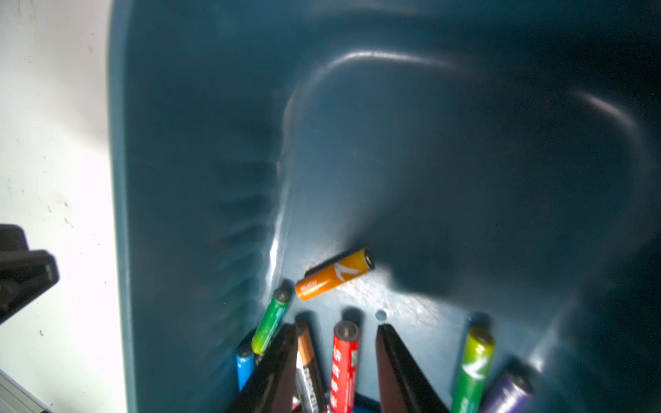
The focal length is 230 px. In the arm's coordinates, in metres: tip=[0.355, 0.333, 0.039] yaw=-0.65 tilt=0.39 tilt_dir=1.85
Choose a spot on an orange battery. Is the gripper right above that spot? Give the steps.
Orange battery: at (354, 264)
Spot straight below the gripper: (348, 298)
Offset right in the picture: about 0.004 m
Offset up in the picture: about 0.022 m
Picture right, in the arm's axes = (cos(yaw), sin(yaw)) = (cos(-0.65), sin(-0.65)) = (0.796, -0.605)
Picture up, in the arm's axes = (-sin(yaw), cos(yaw)) = (0.605, 0.796)
Move = offset right * picture right + offset up * picture up = 0.004 * (0.796, -0.605) + 0.022 * (0.605, 0.796) = (0.016, 0.015) m
Target = tip + move = (0.355, 0.333) + (0.016, 0.015) = (0.371, 0.348) m
Length of the move = sqrt(0.016^2 + 0.015^2) = 0.022 m
Lined up (within 0.02 m)? 0.022 >= 0.02, so no
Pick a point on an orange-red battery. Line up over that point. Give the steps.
Orange-red battery: at (347, 333)
Spot straight below the gripper: (348, 298)
Offset right in the picture: about 0.000 m
Offset up in the picture: about -0.015 m
Picture right, in the arm's axes = (cos(yaw), sin(yaw)) = (cos(-0.65), sin(-0.65)) = (0.796, -0.605)
Picture up, in the arm's axes = (-sin(yaw), cos(yaw)) = (0.605, 0.796)
Move = offset right * picture right + offset up * picture up = 0.000 * (0.796, -0.605) + (-0.015) * (0.605, 0.796) = (-0.009, -0.012) m
Target = tip + move = (0.355, 0.333) + (-0.009, -0.012) = (0.346, 0.321) m
Length of the move = sqrt((-0.009)^2 + (-0.012)^2) = 0.015 m
Lined up already (within 0.02 m)? 0.015 < 0.02, so yes
